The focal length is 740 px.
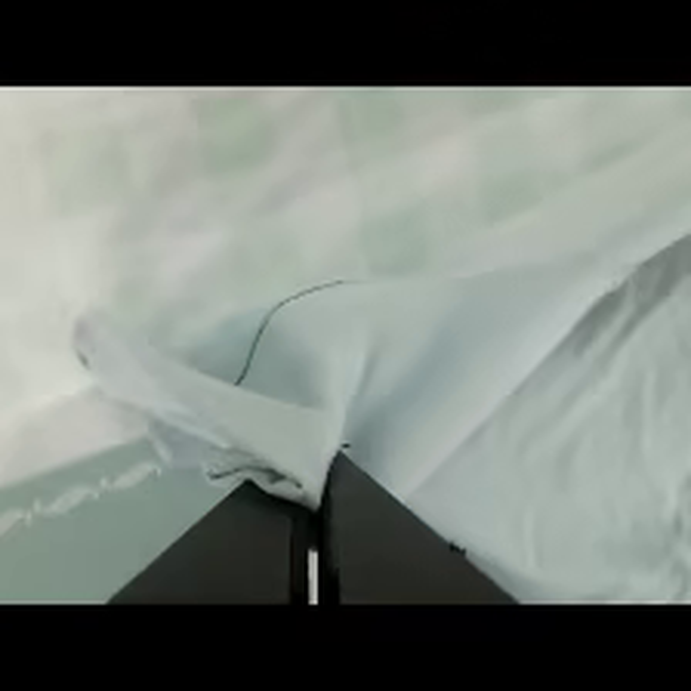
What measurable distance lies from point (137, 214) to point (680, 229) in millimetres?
355

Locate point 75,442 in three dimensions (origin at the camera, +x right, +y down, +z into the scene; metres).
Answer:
(-0.128, 0.044, 0.386)

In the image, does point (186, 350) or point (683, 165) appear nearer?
point (186, 350)

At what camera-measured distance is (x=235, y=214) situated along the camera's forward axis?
39.4 cm

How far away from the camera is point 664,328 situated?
51.0cm

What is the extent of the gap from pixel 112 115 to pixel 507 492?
0.330 m

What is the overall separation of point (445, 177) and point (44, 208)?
8.71 inches

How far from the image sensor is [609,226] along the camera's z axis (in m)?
0.476

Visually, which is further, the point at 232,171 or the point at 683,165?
the point at 683,165

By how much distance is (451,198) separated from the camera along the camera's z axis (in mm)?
435

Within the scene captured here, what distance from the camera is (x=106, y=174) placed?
370mm

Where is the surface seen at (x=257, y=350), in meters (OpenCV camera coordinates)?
(-0.035, -0.004, 0.408)

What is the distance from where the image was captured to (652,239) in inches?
19.27

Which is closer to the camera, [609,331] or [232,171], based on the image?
[232,171]

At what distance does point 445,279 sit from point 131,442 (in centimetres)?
20.5

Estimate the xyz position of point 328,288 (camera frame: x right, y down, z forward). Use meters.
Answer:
(0.004, -0.040, 0.426)

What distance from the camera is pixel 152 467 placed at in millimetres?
401

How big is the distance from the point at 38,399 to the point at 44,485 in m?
0.046

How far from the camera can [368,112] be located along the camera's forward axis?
0.410m

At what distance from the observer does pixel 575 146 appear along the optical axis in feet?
1.501

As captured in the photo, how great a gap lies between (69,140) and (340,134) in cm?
14.2
